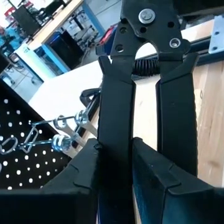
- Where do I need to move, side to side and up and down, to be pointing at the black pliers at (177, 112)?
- 26 millimetres to the right / 24 millimetres up
